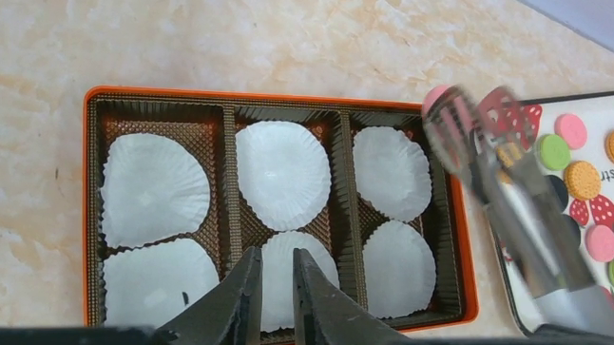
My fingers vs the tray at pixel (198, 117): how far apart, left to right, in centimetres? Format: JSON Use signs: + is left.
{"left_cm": 6.8}

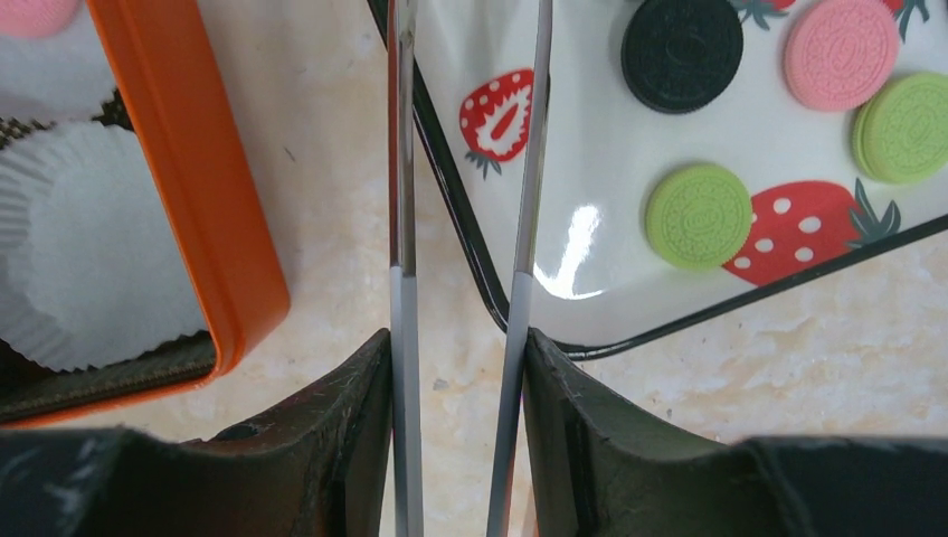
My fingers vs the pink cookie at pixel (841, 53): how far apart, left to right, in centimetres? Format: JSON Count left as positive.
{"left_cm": -15.2}

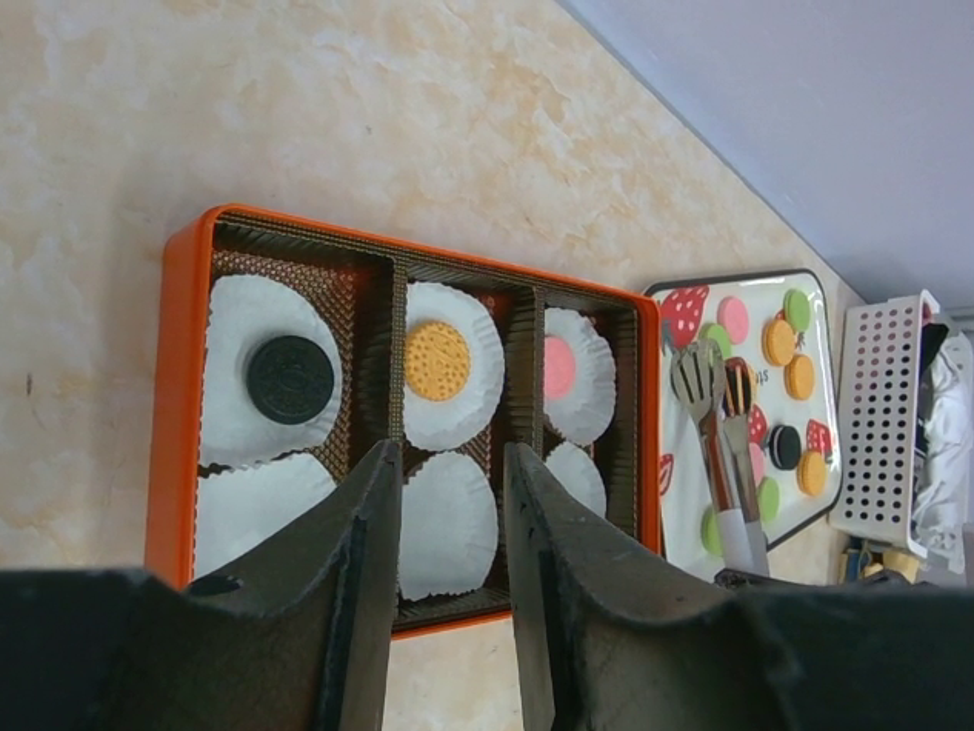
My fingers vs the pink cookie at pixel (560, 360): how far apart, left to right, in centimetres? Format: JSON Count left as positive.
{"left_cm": -7.7}

